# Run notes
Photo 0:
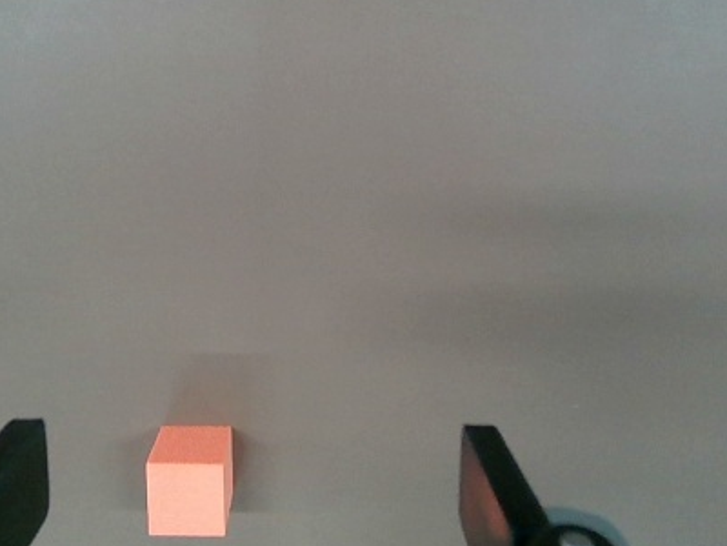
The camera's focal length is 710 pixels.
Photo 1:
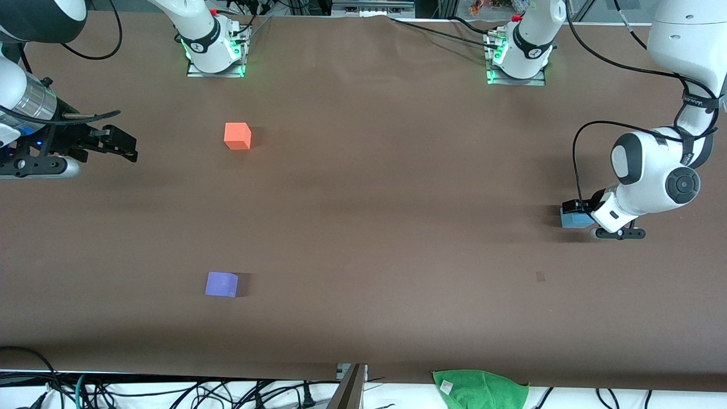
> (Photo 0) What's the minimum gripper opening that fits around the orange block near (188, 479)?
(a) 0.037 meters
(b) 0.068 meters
(b)
